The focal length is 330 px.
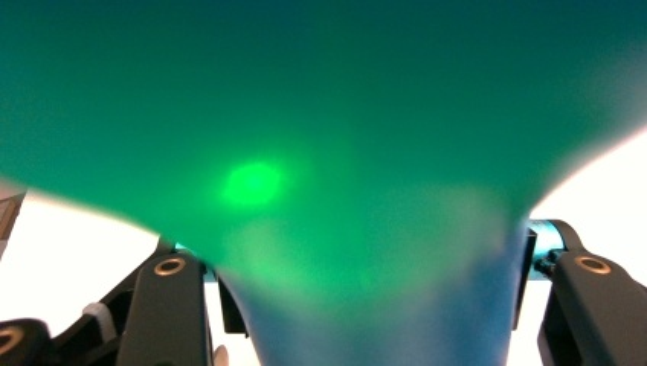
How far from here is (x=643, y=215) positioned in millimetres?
162

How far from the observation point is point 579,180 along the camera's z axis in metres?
0.18

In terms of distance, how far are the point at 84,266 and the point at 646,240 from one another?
298mm

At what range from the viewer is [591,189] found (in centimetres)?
17.8

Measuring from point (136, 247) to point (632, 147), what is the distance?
306 mm

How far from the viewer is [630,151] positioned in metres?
0.19

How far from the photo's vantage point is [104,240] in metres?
0.21

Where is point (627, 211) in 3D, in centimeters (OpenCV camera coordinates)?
(15.3, 1.5, 16.5)

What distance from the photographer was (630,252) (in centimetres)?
14.9

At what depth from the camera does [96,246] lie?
0.21 metres

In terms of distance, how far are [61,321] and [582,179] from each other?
0.29 meters

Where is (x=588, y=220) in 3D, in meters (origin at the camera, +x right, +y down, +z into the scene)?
(0.133, 0.019, 0.165)

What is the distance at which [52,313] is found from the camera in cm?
17.7
